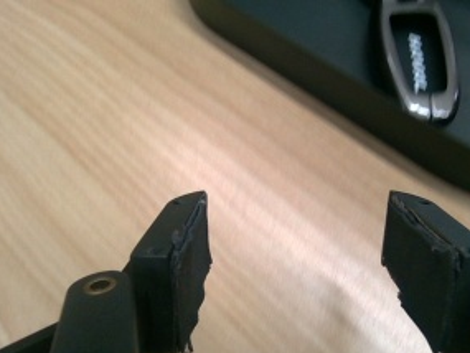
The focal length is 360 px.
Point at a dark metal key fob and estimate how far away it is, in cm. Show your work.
Location: (419, 61)
Edge pixels: (381, 66), (454, 56)
Size in pixels = √((454 − 381)² + (66 − 56)²) = 74 px
Physical size ≈ 3.8 cm
Depth = focal length × physical size ÷ size in pixels = 360 × 3.8 ÷ 74 = 18.5 cm
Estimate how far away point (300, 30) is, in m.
0.22
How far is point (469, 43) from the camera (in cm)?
20.4
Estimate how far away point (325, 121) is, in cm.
18.7
